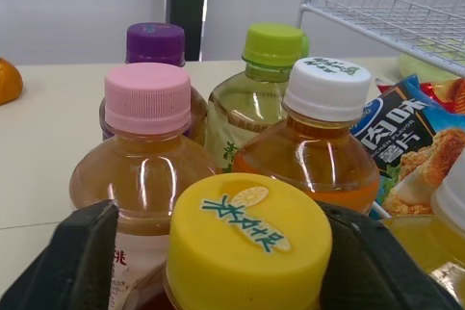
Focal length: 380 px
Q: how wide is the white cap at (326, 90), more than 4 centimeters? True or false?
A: False.
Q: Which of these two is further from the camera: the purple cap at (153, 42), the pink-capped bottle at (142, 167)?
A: The purple cap.
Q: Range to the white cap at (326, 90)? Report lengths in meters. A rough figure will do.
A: ~0.13 meters.
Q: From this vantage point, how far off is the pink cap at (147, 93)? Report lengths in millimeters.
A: ~121 millimeters.
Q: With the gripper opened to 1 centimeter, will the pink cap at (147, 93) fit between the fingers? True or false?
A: False.
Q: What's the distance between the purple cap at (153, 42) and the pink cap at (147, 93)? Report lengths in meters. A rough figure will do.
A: ~0.07 meters.
